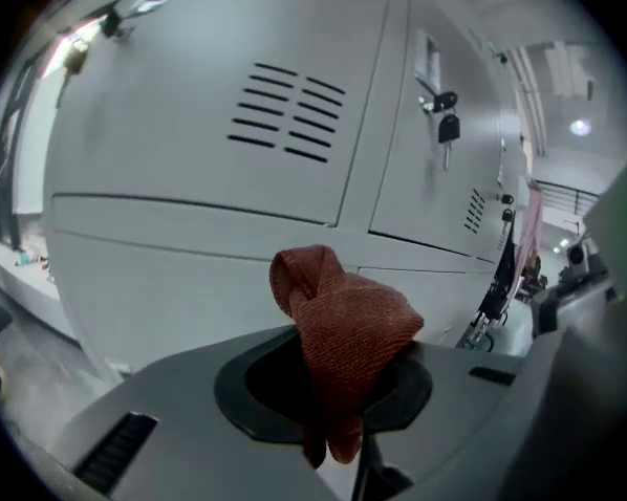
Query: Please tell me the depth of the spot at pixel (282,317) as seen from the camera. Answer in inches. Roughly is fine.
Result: Roughly 5 inches.
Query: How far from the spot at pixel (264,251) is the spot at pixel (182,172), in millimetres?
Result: Roughly 70 millimetres.
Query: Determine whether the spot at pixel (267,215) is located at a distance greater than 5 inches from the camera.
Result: No.
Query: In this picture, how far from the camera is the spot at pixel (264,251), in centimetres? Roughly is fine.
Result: Roughly 10 centimetres.
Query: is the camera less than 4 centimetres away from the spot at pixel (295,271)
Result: No.
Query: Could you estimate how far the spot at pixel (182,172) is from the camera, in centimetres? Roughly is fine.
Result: Roughly 7 centimetres.
